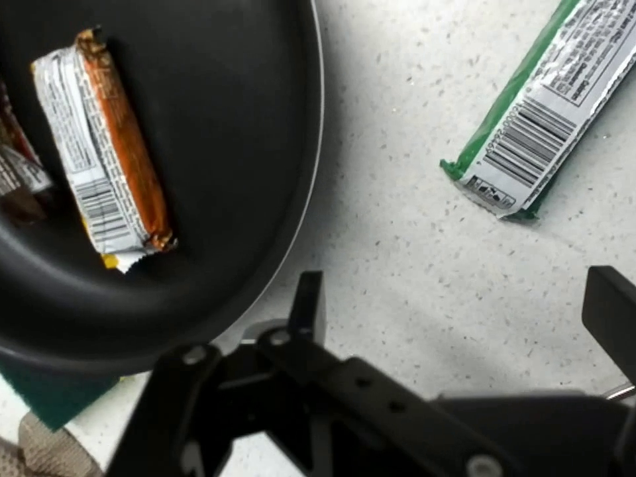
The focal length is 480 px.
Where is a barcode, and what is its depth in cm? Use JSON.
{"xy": [523, 150], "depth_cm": 20.8}
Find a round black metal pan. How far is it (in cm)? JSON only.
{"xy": [216, 57], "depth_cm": 24.7}
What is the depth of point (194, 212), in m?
0.27
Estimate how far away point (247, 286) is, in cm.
21.6
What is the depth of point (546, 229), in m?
0.24
